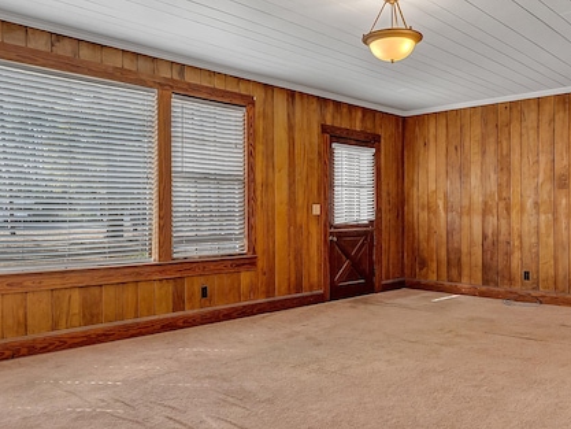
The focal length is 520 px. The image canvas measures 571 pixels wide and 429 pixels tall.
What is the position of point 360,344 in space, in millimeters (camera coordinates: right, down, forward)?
(631, 1084, 4250)

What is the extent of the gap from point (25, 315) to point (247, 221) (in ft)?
7.61

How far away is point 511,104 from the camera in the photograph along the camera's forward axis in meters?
6.41

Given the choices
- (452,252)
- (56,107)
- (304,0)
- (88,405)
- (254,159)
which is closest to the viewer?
(88,405)

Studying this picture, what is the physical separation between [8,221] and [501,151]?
5529mm

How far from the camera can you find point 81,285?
4.43m

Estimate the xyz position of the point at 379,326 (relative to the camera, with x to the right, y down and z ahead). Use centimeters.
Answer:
(92, 109, 494)

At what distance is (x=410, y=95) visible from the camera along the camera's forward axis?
253 inches

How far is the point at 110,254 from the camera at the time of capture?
4.64 m

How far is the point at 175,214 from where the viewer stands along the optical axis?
5.10 metres

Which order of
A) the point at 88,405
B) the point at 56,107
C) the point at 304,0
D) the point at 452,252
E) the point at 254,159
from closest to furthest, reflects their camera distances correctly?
the point at 88,405 → the point at 304,0 → the point at 56,107 → the point at 254,159 → the point at 452,252

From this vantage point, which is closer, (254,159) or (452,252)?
(254,159)

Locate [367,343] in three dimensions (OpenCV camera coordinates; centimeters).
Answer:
(70, 108, 429)

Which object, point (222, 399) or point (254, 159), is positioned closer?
point (222, 399)

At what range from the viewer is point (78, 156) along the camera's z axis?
442 centimetres

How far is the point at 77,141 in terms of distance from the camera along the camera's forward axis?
4420 mm

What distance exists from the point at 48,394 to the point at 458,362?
272 cm

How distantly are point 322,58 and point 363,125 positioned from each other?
82.4 inches

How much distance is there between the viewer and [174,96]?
16.7 feet

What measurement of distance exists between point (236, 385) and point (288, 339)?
50.7 inches

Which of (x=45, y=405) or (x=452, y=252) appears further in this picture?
(x=452, y=252)

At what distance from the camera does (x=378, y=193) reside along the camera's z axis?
714 centimetres

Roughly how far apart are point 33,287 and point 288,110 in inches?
129
